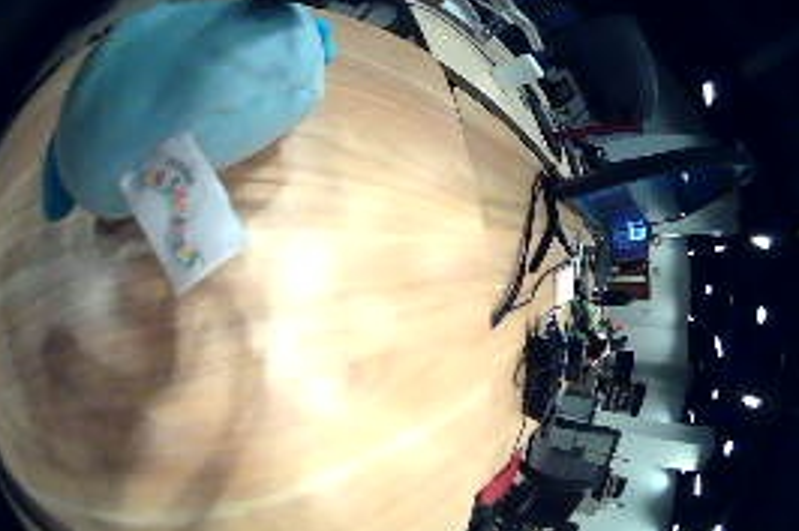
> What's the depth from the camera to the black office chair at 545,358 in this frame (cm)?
34.9
